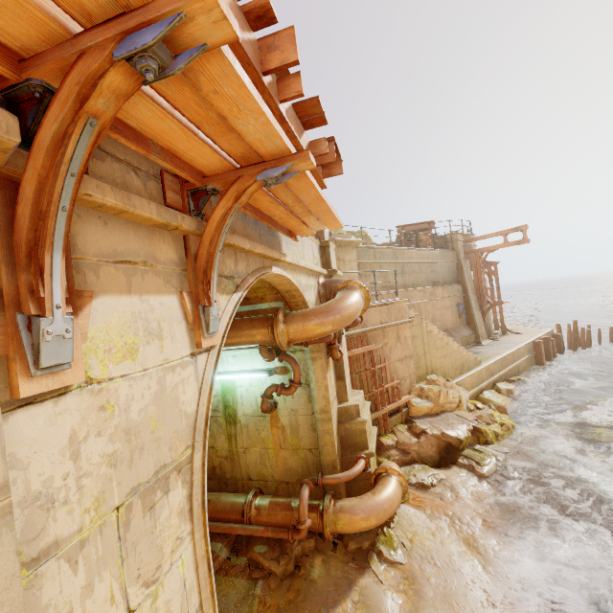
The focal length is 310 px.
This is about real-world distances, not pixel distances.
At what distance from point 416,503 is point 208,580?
254 inches

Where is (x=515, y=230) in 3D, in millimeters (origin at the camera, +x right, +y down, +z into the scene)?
(12024, -4375, 17609)

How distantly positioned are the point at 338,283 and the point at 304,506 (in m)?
4.05

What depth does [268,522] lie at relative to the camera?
565cm

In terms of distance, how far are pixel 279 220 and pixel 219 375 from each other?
407cm

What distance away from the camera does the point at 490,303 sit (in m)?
19.0

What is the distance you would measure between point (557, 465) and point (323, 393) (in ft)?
25.7

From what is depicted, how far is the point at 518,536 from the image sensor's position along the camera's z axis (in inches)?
245

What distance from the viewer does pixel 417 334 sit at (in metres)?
10.6

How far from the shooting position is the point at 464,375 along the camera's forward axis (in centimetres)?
1230

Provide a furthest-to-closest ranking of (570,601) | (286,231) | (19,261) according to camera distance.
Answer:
1. (570,601)
2. (286,231)
3. (19,261)

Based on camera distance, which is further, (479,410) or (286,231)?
(479,410)

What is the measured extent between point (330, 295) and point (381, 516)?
158 inches

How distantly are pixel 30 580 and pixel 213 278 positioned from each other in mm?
1727

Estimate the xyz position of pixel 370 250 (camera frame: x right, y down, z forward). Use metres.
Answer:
(2.89, -2.54, 13.89)

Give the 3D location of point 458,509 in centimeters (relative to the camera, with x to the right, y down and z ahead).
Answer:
(341, 455, 688)

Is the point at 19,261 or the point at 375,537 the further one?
the point at 375,537

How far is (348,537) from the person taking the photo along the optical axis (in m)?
5.72

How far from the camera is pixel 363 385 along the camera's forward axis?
859cm

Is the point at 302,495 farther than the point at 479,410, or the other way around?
the point at 479,410

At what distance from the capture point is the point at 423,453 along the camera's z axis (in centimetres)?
848

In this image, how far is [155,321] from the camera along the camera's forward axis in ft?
6.23

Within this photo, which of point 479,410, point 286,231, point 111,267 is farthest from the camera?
point 479,410
